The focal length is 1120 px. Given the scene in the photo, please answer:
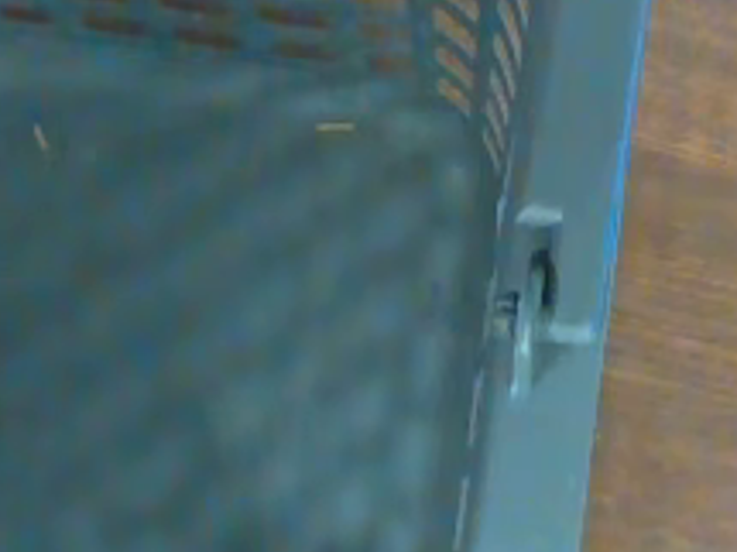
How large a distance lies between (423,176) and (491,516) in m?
0.298

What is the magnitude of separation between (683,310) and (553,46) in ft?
0.958

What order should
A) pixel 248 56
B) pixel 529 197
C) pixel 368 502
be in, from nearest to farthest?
1. pixel 529 197
2. pixel 368 502
3. pixel 248 56

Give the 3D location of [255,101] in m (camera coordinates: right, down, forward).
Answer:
(-0.042, -0.070, 0.479)

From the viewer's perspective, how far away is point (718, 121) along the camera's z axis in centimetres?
47.0

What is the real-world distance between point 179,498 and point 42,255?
110 millimetres

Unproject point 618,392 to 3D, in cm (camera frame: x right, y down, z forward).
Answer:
(10.3, 4.8, 45.0)

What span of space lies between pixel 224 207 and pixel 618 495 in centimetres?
19.5

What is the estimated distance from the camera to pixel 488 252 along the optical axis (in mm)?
451

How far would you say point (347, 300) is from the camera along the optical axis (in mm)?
458

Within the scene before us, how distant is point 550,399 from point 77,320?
326 mm

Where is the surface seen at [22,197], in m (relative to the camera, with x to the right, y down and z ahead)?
(-0.130, -0.030, 0.485)

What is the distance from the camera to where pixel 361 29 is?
43.4 cm

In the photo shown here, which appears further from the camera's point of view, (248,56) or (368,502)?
(248,56)

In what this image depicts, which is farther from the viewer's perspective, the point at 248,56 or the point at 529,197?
the point at 248,56

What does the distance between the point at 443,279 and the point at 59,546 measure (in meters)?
0.176

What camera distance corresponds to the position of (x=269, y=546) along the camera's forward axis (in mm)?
445

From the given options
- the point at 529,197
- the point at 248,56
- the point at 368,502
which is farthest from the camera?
the point at 248,56

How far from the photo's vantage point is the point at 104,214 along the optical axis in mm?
479

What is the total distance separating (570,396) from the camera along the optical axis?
0.580 feet

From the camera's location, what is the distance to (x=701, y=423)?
0.441 m

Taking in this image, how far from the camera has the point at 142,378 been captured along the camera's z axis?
1.524ft
